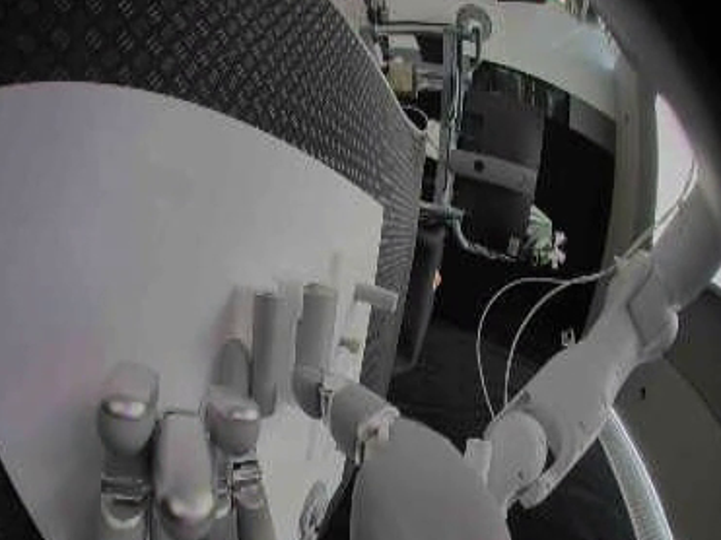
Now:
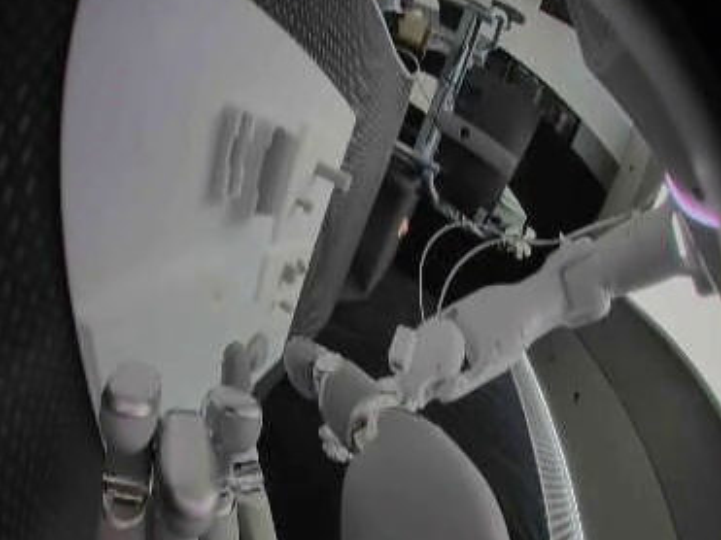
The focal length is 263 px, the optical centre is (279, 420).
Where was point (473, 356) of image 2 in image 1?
[556, 445]
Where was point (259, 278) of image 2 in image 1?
[310, 444]
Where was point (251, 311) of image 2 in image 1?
[305, 477]
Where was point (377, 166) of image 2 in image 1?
[409, 242]
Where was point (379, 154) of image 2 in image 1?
[409, 230]
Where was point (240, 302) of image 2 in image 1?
[291, 481]
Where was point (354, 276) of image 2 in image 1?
[399, 348]
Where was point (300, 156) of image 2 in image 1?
[336, 295]
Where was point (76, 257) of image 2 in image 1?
out of view
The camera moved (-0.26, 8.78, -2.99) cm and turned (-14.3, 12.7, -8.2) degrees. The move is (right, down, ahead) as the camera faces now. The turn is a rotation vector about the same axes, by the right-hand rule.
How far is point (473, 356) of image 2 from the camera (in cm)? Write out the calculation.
Match in image 1: (556, 445)
Lens distortion: too large to triangulate
Estimated depth ≈ 32.8 cm
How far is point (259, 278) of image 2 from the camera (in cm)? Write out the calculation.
Match in image 1: (310, 444)
Lens distortion: too large to triangulate
Estimated depth ≈ 29.4 cm
